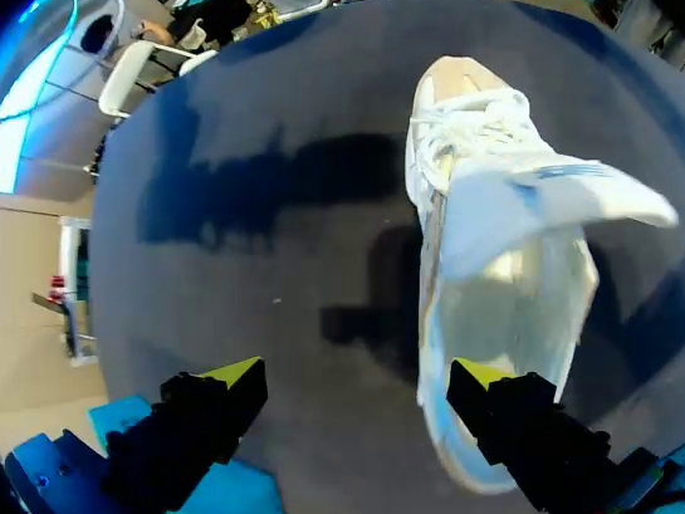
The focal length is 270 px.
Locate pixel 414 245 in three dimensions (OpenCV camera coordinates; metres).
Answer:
(0.057, -0.009, 0.207)

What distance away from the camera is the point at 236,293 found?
26.7cm

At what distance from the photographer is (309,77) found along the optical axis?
25.0 cm

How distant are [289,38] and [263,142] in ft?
0.57

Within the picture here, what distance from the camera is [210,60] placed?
0.33 meters

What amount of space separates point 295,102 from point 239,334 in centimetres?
26.0

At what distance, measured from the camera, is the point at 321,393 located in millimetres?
230

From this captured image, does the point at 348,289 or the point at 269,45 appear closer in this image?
the point at 348,289

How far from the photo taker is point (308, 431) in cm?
23.4

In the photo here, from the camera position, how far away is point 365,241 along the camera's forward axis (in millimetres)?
221

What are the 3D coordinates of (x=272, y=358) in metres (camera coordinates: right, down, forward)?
(-0.073, 0.103, 0.250)

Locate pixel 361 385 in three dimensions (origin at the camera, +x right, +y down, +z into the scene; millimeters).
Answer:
(16, 114, 217)

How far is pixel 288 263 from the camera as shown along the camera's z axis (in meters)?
0.25

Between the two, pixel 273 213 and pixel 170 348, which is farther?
pixel 170 348

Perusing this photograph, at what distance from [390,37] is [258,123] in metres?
0.18

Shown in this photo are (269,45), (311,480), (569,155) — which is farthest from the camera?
(269,45)

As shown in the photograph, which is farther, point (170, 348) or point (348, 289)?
point (170, 348)

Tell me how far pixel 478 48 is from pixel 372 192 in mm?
205

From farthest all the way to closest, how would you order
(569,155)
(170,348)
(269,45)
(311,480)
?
(170,348)
(269,45)
(311,480)
(569,155)

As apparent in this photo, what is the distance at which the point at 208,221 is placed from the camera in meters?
0.29

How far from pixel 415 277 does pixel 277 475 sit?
12.03 inches

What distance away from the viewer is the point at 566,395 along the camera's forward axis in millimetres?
149

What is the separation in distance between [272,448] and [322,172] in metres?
0.31
